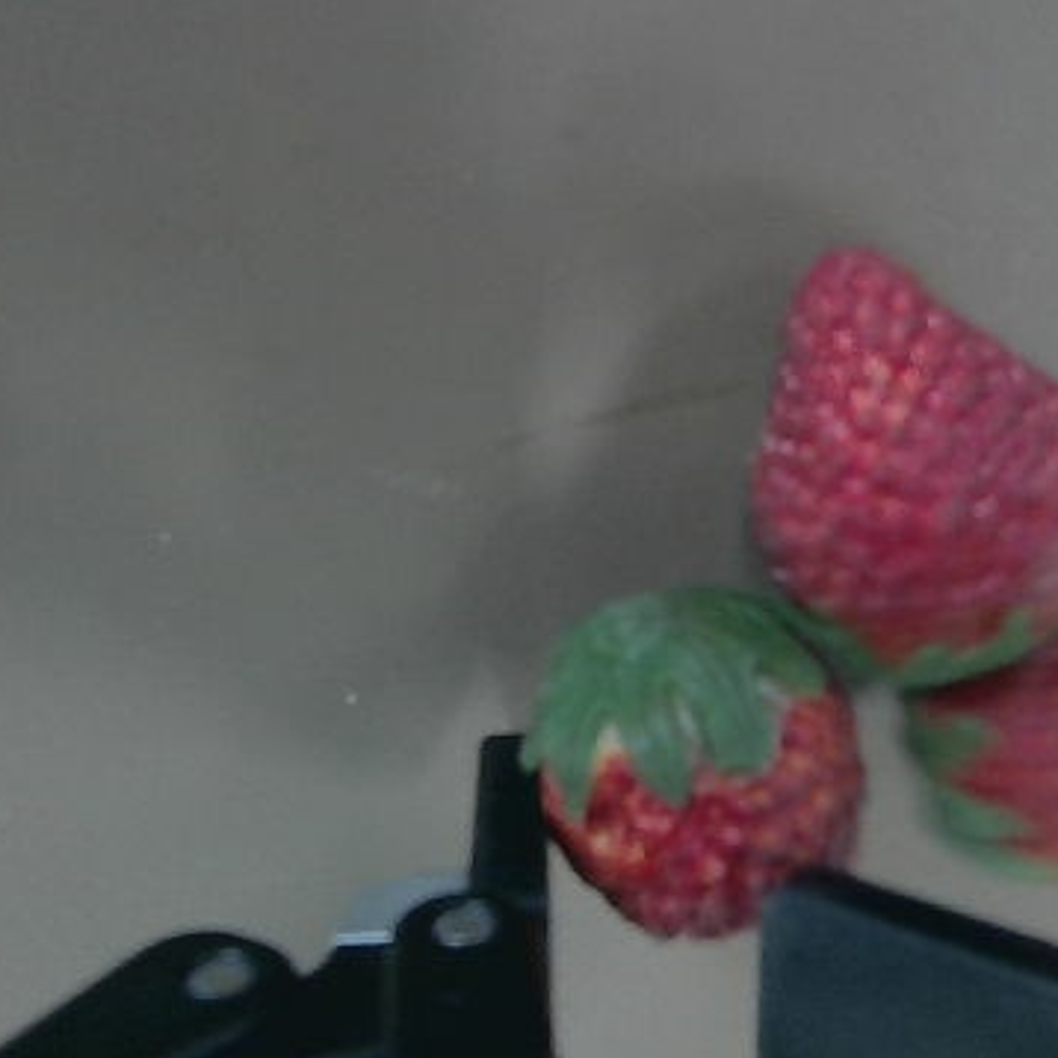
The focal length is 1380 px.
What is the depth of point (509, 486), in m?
0.140
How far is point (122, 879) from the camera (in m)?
0.172
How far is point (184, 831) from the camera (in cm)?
16.7
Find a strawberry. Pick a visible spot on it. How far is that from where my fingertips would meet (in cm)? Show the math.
Where the fingertips would meet: pixel (648, 825), depth ≈ 15.9 cm
Strawberry: pixel (693, 737), depth ≈ 12.4 cm
Forward = object depth - fingertip depth = 12.4 - 15.9 = -3.5 cm
Right of the fingertips ≈ 0.1 cm
Down from the fingertips ≈ -1.6 cm
Straight-line distance = √(forward² + right² + down²) = √((-3.5)² + 0.1² + (-1.6)²) = 3.8 cm
